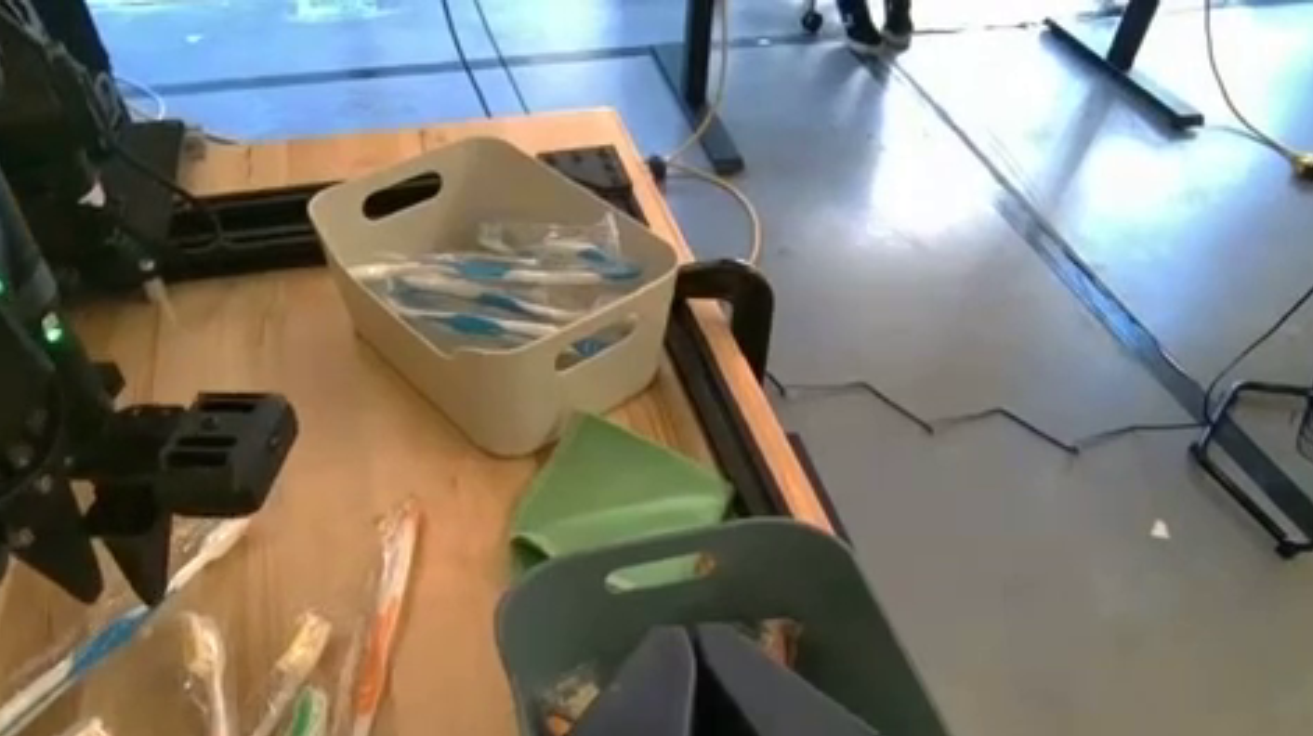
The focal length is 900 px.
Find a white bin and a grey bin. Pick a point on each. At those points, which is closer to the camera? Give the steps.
White bin: pixel (503, 391), depth ≈ 45.6 cm
Grey bin: pixel (572, 623), depth ≈ 36.9 cm
Depths: 36.9 < 45.6
Closer: grey bin
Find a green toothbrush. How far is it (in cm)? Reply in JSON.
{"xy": [305, 734], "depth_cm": 37.9}
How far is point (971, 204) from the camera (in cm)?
227.3
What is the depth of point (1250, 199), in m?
2.308
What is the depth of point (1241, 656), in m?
1.395
